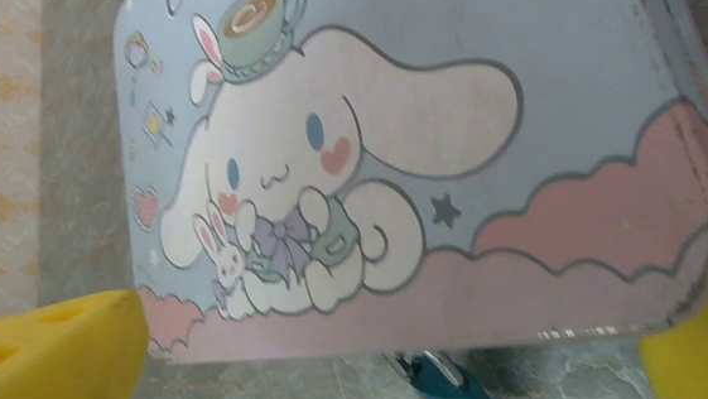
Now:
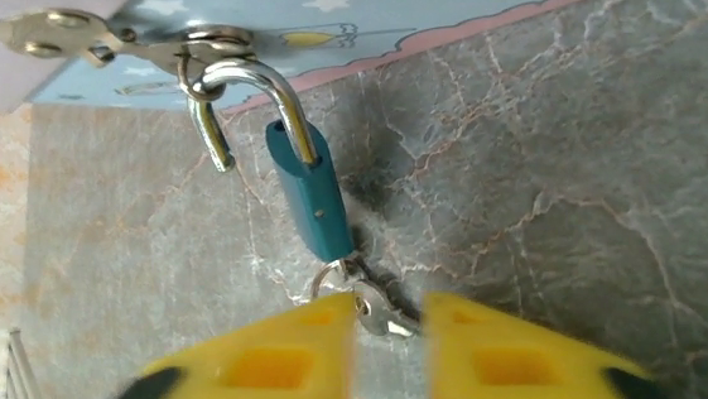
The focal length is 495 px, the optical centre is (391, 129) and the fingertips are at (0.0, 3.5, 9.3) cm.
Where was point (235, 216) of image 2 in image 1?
[321, 373]
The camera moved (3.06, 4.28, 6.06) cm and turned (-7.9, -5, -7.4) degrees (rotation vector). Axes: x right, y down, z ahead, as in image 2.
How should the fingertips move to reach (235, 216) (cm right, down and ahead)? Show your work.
Match in image 1: (321, 373)
Lens distortion: small
With the camera's turn undone = (321, 373) rotated by (7.9, 5, 7.4) degrees = (343, 284)
Disparity in x = 343 − 235 = 108 px
Pixels from centre = 343 − 391 = -48 px
Depth = (focal length × move right − pixels from centre × move ahead) / disparity = (495 × 3.06 − (-48) × 6.06) / 108 = (1514.7 − (-290.88)) / 108 = 1805.58 / 108 = 16.7 cm
Right of the camera = (x − centre x) × depth / focal length = (235 − 391) × 16.7 / 495 = -5.3 cm
Down from the camera = (y − centre y) × depth / focal length = (216 − 129) × 16.7 / 495 = 2.9 cm
Offset = (right, down, depth) − fingertips = (-5.3, 2.9, 16.7) − (0.0, 3.5, 9.3) = (-5.3, -0.6, 7.4) cm
Would closing now pinch that exact spot? no
